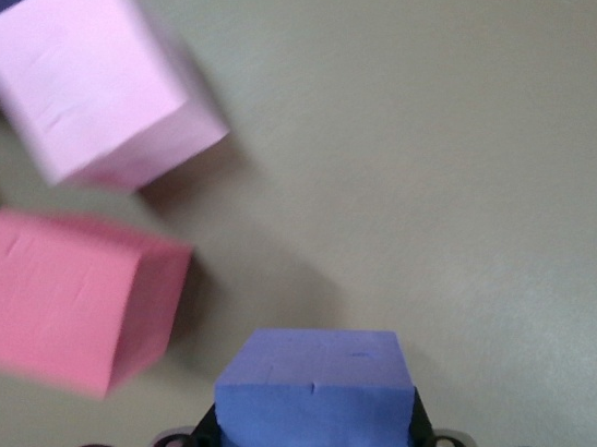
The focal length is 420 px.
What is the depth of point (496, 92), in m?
0.218
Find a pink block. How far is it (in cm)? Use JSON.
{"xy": [87, 286], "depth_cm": 16.5}
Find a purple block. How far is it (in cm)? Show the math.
Location: (313, 403)
Edge pixels: (219, 423), (408, 423)
Size in pixels = 408 − 219 = 189 px
Physical size ≈ 5.5 cm
Distance = focal length × physical size ÷ size in pixels = 420 × 5.5 ÷ 189 = 12.2 cm
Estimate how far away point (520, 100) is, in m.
0.219
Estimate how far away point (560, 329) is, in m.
0.230
